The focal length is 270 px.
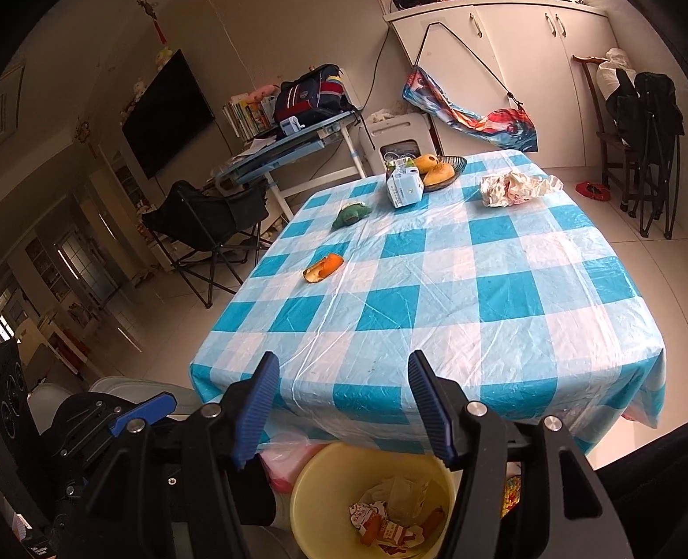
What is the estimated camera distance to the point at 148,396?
473 millimetres

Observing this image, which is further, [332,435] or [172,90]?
[172,90]

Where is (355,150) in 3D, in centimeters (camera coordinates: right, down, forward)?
(6.4, -69.7, 134.6)

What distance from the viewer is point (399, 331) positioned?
8.68 inches

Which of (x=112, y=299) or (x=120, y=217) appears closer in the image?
(x=120, y=217)

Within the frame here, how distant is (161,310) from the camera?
1.84 metres

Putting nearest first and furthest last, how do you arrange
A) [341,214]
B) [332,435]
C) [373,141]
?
[332,435]
[341,214]
[373,141]

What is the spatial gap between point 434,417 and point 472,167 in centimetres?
48.2

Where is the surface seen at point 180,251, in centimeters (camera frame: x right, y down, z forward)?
(-149.0, -26.9, 215.0)

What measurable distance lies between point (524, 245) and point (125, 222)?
4.26 m

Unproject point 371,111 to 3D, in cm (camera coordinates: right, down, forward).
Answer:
(15.5, -94.8, 131.7)

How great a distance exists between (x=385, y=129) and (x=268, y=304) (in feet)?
3.81

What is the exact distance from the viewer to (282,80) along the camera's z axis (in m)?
1.30

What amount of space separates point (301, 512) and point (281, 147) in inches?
52.75

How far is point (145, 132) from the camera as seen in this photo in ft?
5.55

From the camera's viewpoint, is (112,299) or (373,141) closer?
(373,141)

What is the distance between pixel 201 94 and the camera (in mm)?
1391

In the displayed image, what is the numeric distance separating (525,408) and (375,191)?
0.45 metres

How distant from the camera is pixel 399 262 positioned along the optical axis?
0.975 feet

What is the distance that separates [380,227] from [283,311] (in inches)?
7.15

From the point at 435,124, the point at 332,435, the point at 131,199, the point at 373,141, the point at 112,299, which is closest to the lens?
the point at 332,435

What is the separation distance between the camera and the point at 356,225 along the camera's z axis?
41.7cm

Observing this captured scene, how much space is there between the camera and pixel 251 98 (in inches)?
52.49
